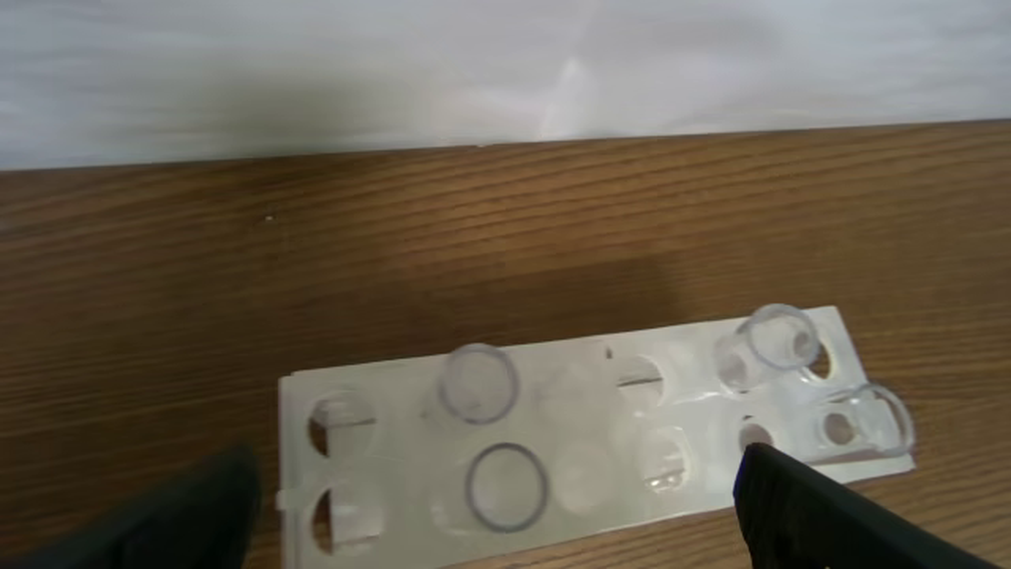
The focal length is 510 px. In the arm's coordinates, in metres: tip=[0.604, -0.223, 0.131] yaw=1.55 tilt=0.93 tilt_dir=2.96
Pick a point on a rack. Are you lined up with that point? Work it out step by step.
Rack: at (588, 430)
Spot straight below the gripper: (470, 489)
Offset right in the picture ≈ 0.033 m
Offset up in the picture ≈ 0.018 m
Picture right, in the arm's axes = (cos(yaw), sin(yaw)) = (cos(1.55), sin(1.55)) = (0.021, 1.000)
Picture up, in the arm's axes = (-sin(yaw), cos(yaw)) = (-1.000, 0.021)
Move = offset right · picture right + offset up · picture up = 0.033 · (0.021, 1.000) + 0.018 · (-1.000, 0.021) = (-0.017, 0.033) m
Goal = tip + move = (0.604, -0.223) + (-0.017, 0.033) = (0.587, -0.190) m
Distance to move = √((-0.017)² + 0.033²) = 0.037 m
Lined up (within 0.02 m)? 0.037 ≥ 0.02, so no
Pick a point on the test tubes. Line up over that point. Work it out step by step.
Test tubes: at (477, 384)
Spot straight below the gripper: (470, 489)
Offset right in the picture ≈ -0.001 m
Offset up in the picture ≈ 0.028 m
Picture right, in the arm's axes = (cos(yaw), sin(yaw)) = (cos(1.55), sin(1.55)) = (0.021, 1.000)
Picture up, in the arm's axes = (-sin(yaw), cos(yaw)) = (-1.000, 0.021)
Move = offset right · picture right + offset up · picture up = -0.001 · (0.021, 1.000) + 0.028 · (-1.000, 0.021) = (-0.028, 0.000) m
Goal = tip + move = (0.604, -0.223) + (-0.028, 0.000) = (0.576, -0.223) m
Distance to move = √((-0.028)² + 0.000²) = 0.028 m
Lined up to begin with (within 0.02 m)? 0.028 ≥ 0.02, so no
